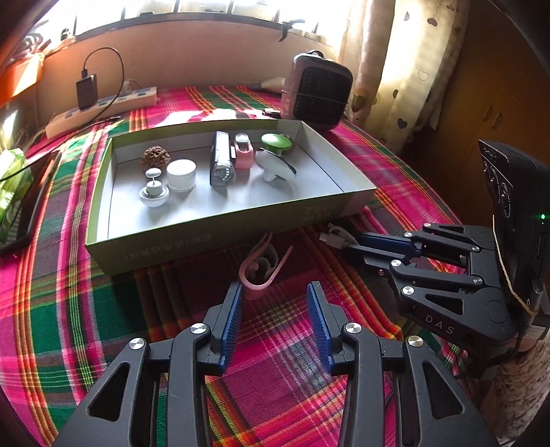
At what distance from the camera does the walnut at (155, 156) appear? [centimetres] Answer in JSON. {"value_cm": 16.2}
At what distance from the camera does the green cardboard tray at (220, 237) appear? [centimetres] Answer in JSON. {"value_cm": 13.8}
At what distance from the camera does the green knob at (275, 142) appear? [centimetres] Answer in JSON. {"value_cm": 20.7}
